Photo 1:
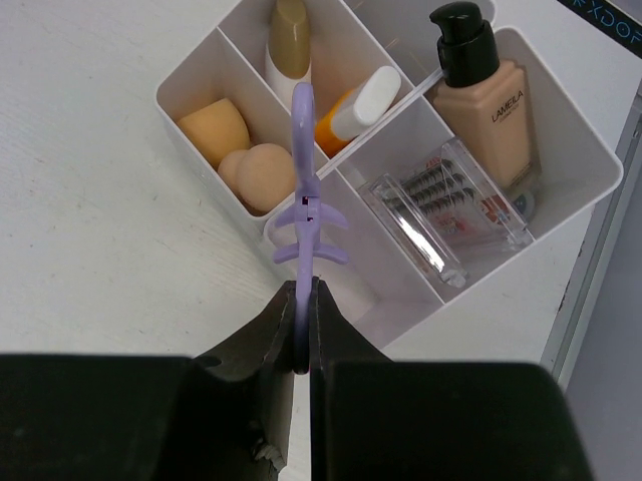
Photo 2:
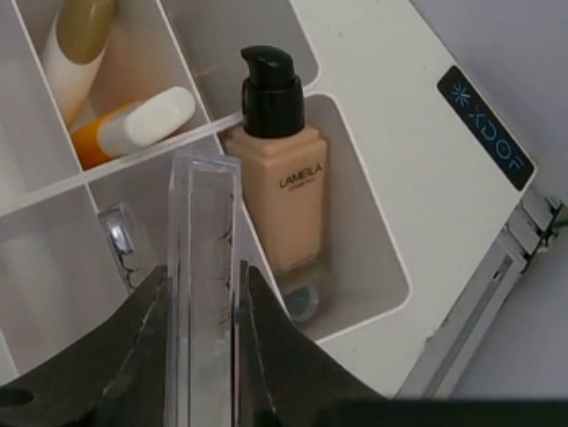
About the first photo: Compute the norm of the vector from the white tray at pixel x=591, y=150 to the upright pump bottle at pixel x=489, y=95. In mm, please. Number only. 65
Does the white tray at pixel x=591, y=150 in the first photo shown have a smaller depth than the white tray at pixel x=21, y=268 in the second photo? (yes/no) yes
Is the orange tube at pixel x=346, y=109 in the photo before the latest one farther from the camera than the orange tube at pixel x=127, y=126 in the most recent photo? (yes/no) no
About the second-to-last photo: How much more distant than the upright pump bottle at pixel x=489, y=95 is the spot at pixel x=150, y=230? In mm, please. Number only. 98
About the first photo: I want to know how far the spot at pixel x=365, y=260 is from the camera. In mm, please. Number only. 253
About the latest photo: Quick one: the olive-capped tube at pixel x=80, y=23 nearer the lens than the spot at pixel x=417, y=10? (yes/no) yes
